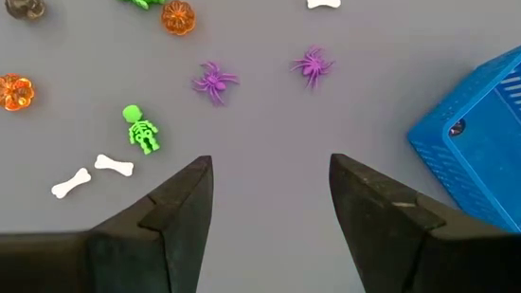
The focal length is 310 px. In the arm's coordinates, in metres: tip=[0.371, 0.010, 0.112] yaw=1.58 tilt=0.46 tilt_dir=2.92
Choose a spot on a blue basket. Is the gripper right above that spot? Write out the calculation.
Blue basket: pixel (498, 132)
Spot straight below the gripper: (238, 163)
Offset right in the image ≈ 0.215 m
Offset up in the image ≈ 0.024 m
Image right, in the arm's axes = (cos(yaw), sin(yaw)) = (cos(1.58), sin(1.58)) = (-0.009, 1.000)
Image up, in the arm's axes = (-sin(yaw), cos(yaw)) = (-1.000, -0.009)
Move = offset right * image right + offset up * image up = 0.215 * (-0.009, 1.000) + 0.024 * (-1.000, -0.009) = (-0.026, 0.215) m
New position = tip + move = (0.371, 0.010) + (-0.026, 0.215) = (0.345, 0.225) m
Distance to move = sqrt((-0.026)^2 + 0.215^2) = 0.217 m
Lined up (within 0.02 m)? 0.217 >= 0.02, so no
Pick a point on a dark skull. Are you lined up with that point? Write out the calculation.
Dark skull: pixel (24, 2)
Spot straight below the gripper: (238, 163)
Offset right in the image ≈ -0.141 m
Offset up in the image ≈ 0.102 m
Image right, in the arm's axes = (cos(yaw), sin(yaw)) = (cos(1.58), sin(1.58)) = (-0.009, 1.000)
Image up, in the arm's axes = (-sin(yaw), cos(yaw)) = (-1.000, -0.009)
Move = offset right * image right + offset up * image up = -0.141 * (-0.009, 1.000) + 0.102 * (-1.000, -0.009) = (-0.101, -0.142) m
New position = tip + move = (0.371, 0.010) + (-0.101, -0.142) = (0.270, -0.132) m
Distance to move = sqrt((-0.101)^2 + (-0.142)^2) = 0.174 m
Lined up (within 0.02 m)? 0.174 >= 0.02, so no
